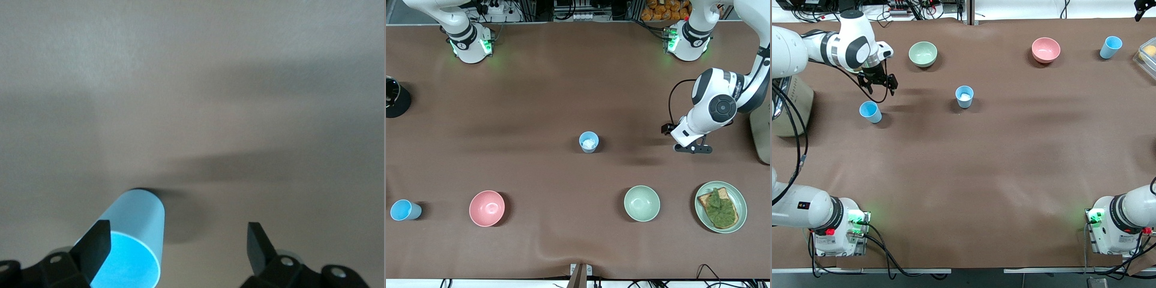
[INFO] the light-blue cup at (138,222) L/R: Left
